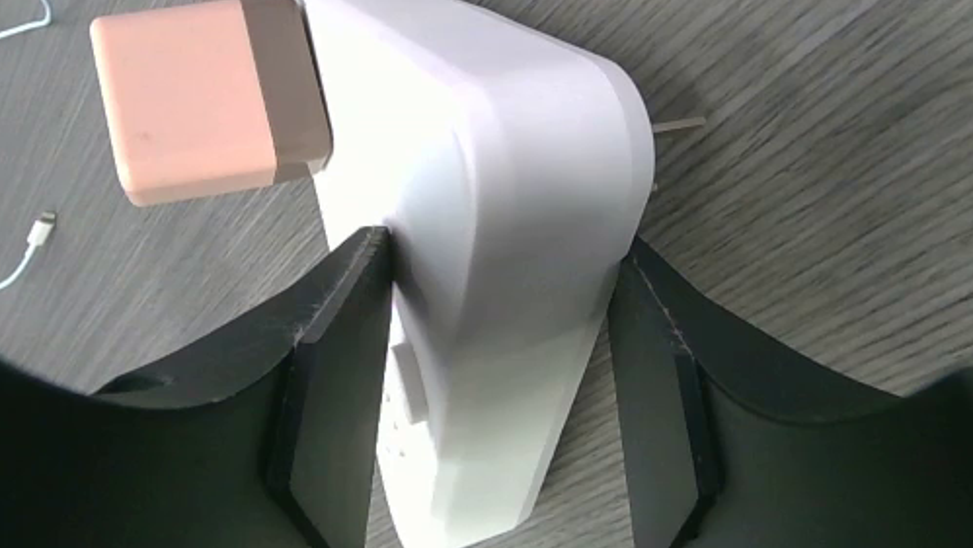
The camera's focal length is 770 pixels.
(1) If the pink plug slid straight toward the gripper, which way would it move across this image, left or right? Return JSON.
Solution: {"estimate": "right"}
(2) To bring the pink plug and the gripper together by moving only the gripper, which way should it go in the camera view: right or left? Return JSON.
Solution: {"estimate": "left"}
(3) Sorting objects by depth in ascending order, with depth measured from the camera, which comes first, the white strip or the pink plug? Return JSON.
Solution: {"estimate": "the white strip"}
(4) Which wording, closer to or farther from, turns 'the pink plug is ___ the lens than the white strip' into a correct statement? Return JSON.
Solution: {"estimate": "farther from"}
